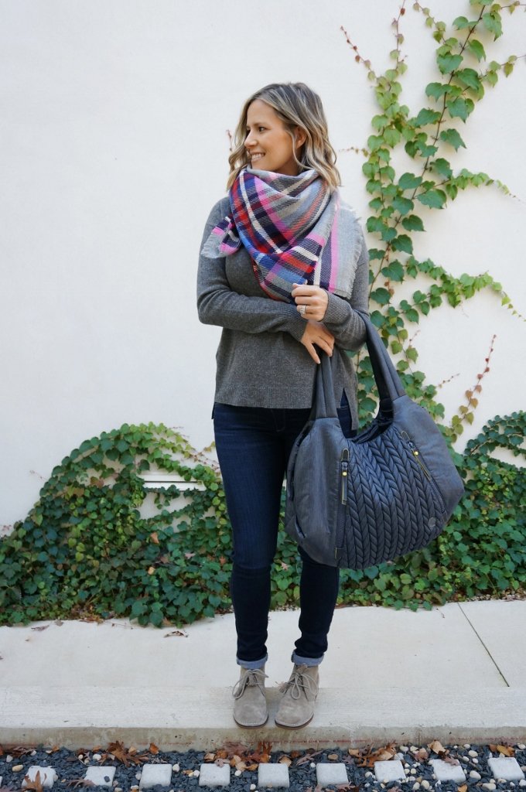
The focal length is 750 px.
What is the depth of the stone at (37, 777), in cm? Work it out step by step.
Opposite edges: (23, 779), (57, 779)
True size: about 8.6 cm
Size in pixels = 57 - 23 = 34 px
Distance from the camera = focal length * true size / size in pixels = 750 * 8.6 / 34 = 189.7 cm
